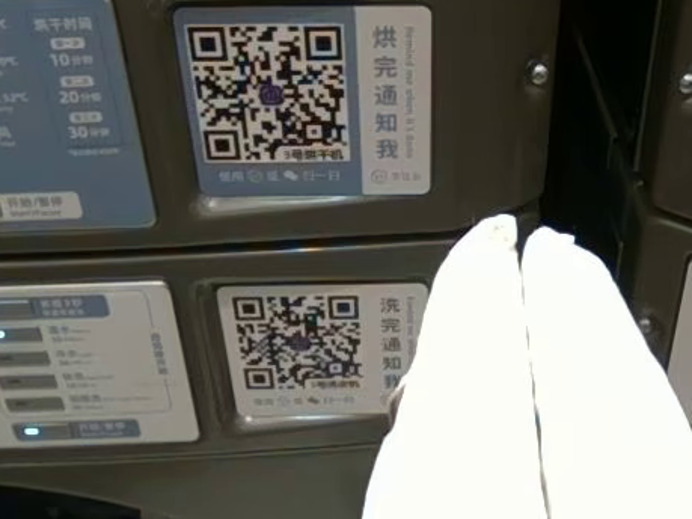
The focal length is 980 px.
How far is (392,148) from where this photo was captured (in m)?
0.427

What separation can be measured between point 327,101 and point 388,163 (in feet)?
0.125

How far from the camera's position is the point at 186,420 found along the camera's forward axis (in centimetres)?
51.8

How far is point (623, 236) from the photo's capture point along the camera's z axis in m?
0.495

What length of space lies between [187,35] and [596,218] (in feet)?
0.756

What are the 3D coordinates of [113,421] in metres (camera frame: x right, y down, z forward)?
(-0.117, 0.084, 0.517)

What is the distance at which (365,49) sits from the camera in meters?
0.401

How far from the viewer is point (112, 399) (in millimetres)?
508

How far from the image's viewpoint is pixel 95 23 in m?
0.389

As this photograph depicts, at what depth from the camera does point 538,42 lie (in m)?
0.419

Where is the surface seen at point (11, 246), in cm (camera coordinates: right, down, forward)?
(-14.6, -0.5, 45.4)

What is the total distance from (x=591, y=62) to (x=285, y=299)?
183mm

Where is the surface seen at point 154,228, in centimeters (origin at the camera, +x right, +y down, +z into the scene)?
(-8.2, -1.3, 44.8)

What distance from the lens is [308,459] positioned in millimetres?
541

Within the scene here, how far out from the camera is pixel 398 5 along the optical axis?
0.390m
